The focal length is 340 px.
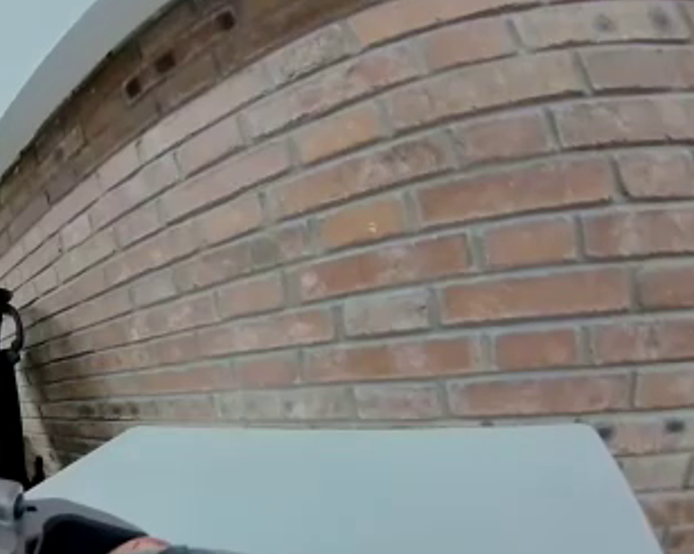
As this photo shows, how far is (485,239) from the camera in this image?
41.6 centimetres

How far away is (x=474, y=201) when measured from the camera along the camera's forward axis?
415 millimetres

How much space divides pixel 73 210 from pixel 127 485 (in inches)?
21.48

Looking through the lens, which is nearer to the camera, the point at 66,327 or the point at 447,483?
the point at 447,483

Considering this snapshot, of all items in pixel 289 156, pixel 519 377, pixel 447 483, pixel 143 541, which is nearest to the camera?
pixel 143 541

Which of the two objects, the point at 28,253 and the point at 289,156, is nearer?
the point at 289,156

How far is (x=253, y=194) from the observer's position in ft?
1.543

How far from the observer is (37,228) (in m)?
0.582

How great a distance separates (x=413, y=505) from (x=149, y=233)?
1.761 ft

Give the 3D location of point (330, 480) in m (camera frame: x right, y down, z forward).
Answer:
(-0.006, 0.224, 0.347)

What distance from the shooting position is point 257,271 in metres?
0.479

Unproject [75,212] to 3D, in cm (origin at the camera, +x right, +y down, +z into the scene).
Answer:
(-50.6, -16.4, 55.0)

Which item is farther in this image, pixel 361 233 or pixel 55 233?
pixel 55 233

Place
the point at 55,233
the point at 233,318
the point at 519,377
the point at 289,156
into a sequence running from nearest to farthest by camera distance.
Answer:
the point at 519,377
the point at 289,156
the point at 233,318
the point at 55,233

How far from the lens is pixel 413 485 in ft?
1.070

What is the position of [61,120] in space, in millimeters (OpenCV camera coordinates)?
(-511, -360, 532)

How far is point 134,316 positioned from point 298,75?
1.530ft

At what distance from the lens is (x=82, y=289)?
22.22 inches

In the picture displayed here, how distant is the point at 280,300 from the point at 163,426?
0.363 metres

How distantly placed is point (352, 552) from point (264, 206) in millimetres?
417

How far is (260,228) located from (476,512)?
0.413 m

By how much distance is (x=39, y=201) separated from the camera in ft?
1.876

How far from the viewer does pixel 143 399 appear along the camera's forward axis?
21.73 inches
